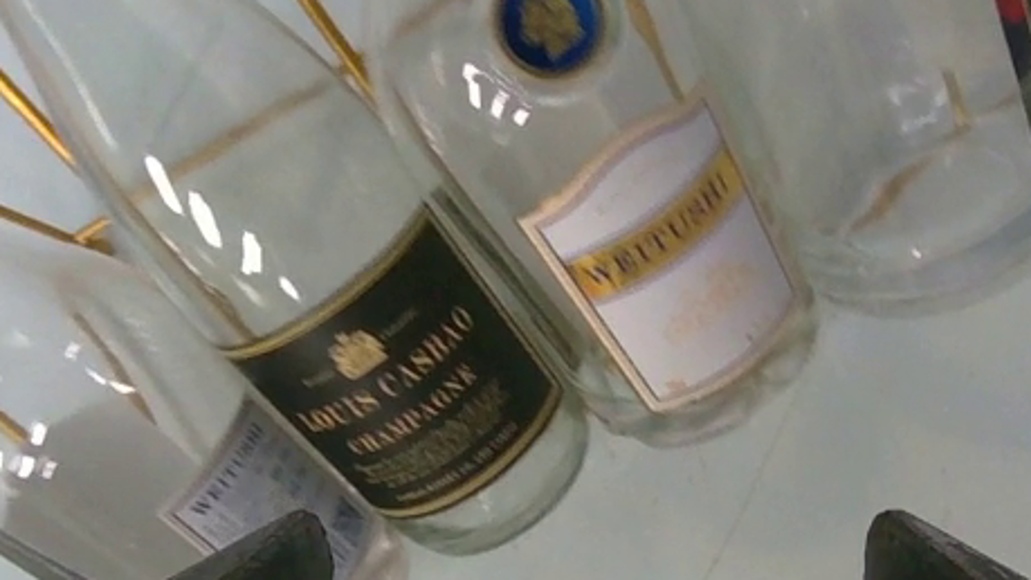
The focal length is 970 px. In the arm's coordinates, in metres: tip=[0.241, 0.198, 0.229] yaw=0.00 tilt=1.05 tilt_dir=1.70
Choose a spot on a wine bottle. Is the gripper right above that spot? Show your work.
Wine bottle: pixel (544, 86)
Going straight down, the gripper lands at: (736, 544)
Error right in the image ≈ -0.027 m
Error up in the image ≈ 0.110 m
Image right, in the arm's axes = (cos(yaw), sin(yaw)) = (cos(0.00), sin(0.00)) = (1.000, 0.000)
Image up, in the arm's axes = (-sin(yaw), cos(yaw)) = (0.000, 1.000)
Move = error right * image right + error up * image up = -0.027 * (1.000, 0.000) + 0.110 * (0.000, 1.000) = (-0.027, 0.110) m
New position = tip + move = (0.241, 0.198) + (-0.027, 0.110) = (0.214, 0.308) m
Length of the move = sqrt((-0.027)^2 + 0.110^2) = 0.113 m
Lined up (within 0.02 m)? 0.113 >= 0.02, so no
